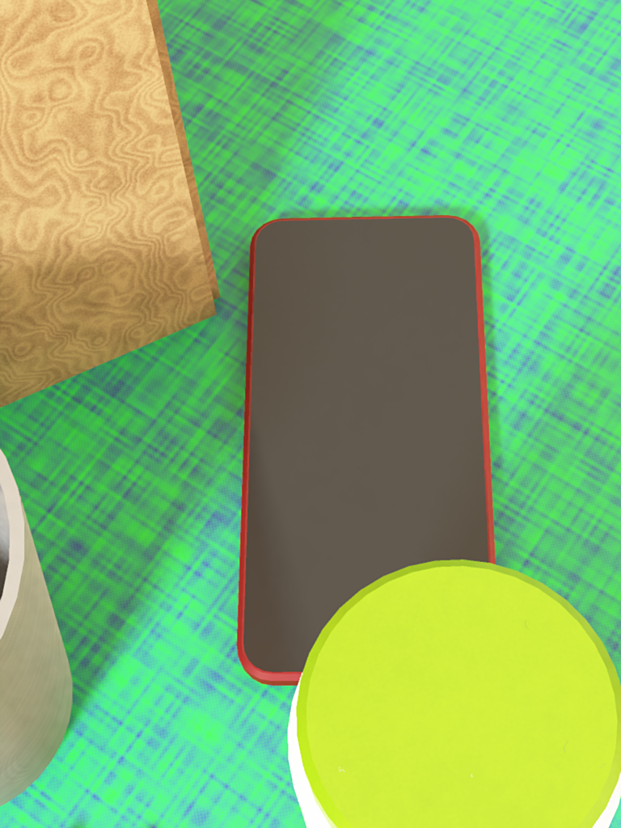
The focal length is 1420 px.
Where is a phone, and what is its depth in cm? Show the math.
Position in the image: (356, 420)
Endpoints: (243, 450), (489, 450)
Span in the image = 489 - 243 = 246 px
True span ≈ 7.0 cm
Depth = focal length · true span / span in the image = 1420 · 7.0 / 246 = 40.4 cm
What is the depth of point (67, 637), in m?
0.397
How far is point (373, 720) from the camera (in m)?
0.257
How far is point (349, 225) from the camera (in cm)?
44.0
